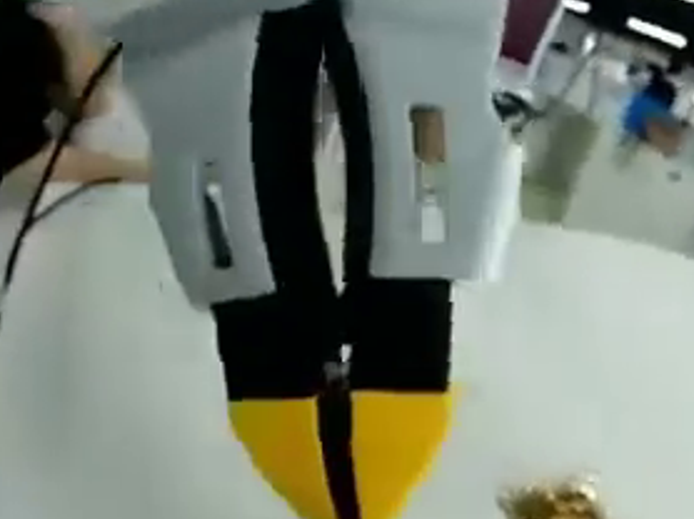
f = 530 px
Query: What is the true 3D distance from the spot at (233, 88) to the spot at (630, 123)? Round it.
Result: about 292cm
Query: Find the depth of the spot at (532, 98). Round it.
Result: about 54cm
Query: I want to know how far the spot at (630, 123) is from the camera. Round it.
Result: about 248cm
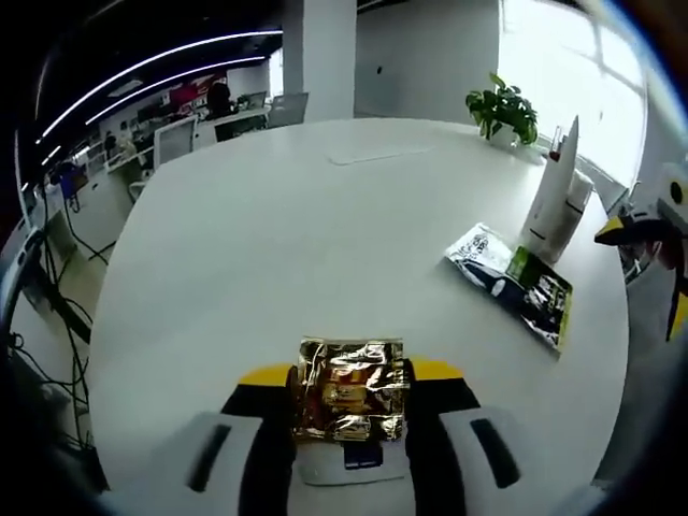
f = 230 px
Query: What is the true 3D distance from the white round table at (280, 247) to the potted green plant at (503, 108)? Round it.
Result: about 104cm
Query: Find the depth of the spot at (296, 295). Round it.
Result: about 18cm
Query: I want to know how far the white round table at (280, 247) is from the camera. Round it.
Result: about 22cm
